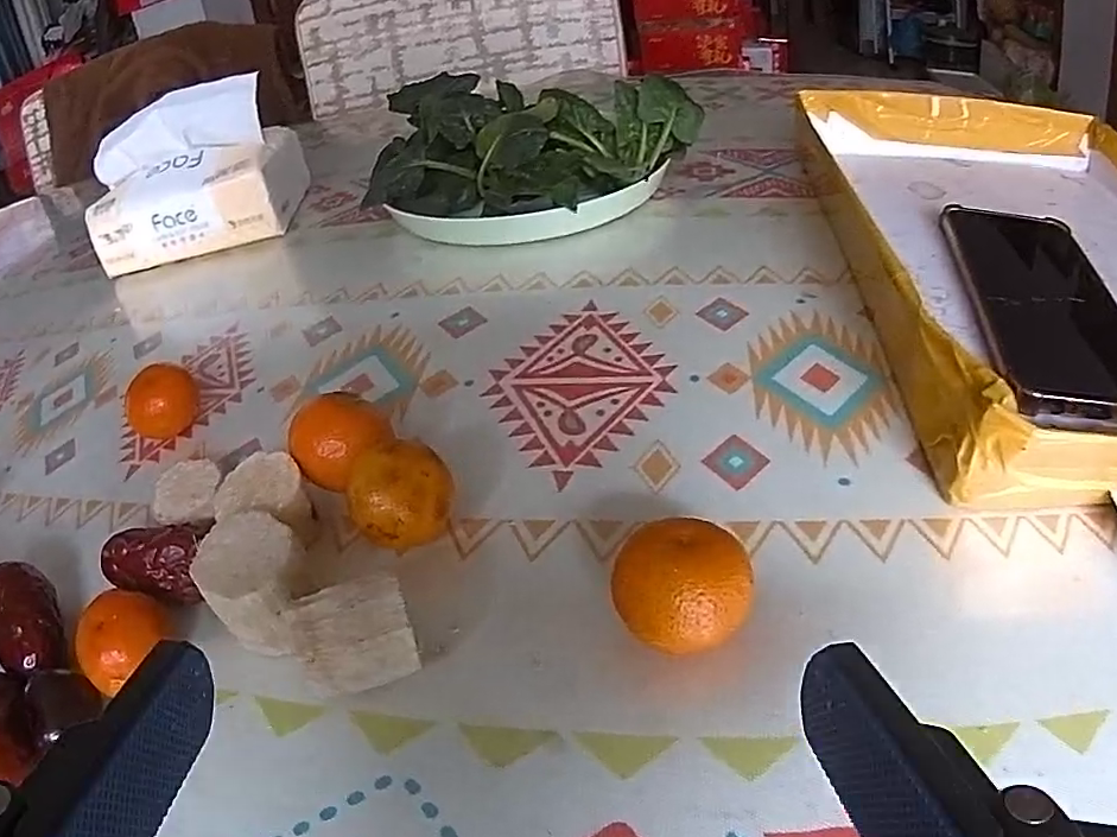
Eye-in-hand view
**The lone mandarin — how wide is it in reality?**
0.036 meters

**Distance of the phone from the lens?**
0.236 meters

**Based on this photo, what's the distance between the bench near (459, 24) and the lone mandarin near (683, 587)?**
0.842 meters

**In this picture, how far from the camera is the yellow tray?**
0.179 meters

